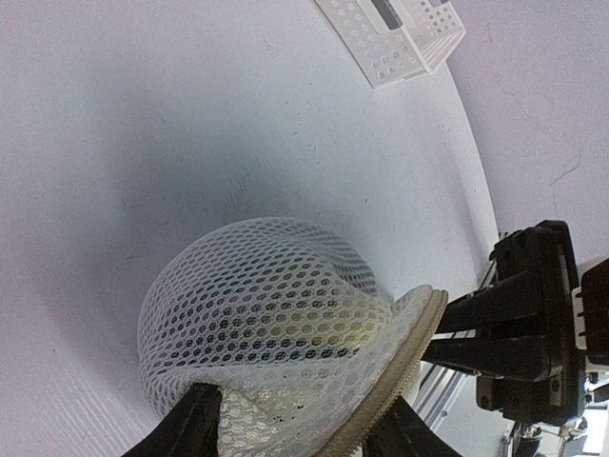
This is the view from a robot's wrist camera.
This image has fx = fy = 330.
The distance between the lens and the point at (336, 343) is 10.0cm.
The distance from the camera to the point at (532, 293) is 11.6cm.
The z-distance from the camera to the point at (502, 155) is 59.6cm.
